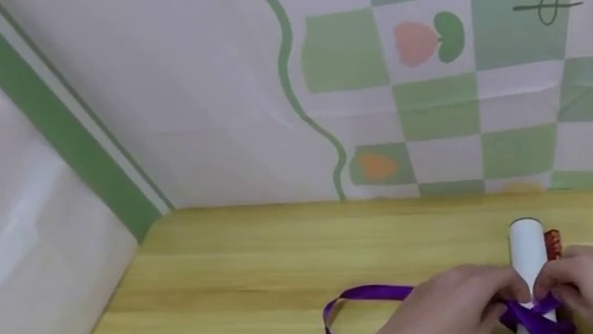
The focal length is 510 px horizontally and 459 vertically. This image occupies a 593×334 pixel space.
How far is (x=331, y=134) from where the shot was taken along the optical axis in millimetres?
585

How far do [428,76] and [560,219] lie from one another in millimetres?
253

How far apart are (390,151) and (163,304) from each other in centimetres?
33.4

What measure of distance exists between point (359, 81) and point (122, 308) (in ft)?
1.326

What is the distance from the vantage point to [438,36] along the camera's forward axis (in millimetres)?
458

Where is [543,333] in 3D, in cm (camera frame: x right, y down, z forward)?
(22.0, 16.6, 41.0)

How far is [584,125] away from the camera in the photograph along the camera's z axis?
0.505 metres

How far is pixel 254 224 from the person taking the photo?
2.368 feet

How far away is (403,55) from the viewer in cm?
48.2

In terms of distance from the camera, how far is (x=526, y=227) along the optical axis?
519 millimetres

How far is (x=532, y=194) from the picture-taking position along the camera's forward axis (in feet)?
1.980

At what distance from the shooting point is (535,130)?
1.728ft

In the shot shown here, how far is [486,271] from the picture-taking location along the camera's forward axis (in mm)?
388

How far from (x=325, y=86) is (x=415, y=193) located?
0.716ft

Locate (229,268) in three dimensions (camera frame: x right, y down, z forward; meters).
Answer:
(-0.082, 0.142, 0.661)

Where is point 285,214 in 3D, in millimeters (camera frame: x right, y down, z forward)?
(-15, 74, 722)
